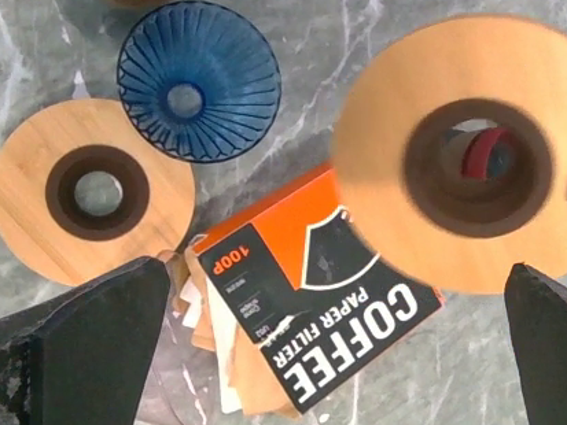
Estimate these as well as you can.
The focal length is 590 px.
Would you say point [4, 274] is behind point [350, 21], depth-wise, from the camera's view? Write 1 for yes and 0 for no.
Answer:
0
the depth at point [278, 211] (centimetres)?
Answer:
approx. 39.5 centimetres
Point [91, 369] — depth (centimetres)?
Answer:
approx. 11.4 centimetres
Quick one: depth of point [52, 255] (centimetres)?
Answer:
approx. 38.4 centimetres
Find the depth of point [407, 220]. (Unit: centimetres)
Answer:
approx. 24.7 centimetres
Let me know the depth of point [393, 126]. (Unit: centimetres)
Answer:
approx. 23.1 centimetres
